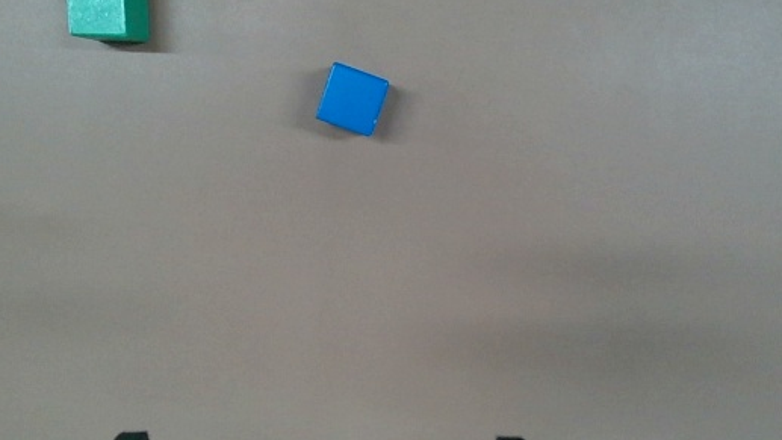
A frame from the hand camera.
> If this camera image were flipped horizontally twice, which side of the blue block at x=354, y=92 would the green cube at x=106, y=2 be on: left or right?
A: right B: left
B
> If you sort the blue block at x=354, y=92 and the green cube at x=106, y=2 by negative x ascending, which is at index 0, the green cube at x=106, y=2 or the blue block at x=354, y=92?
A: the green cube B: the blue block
B
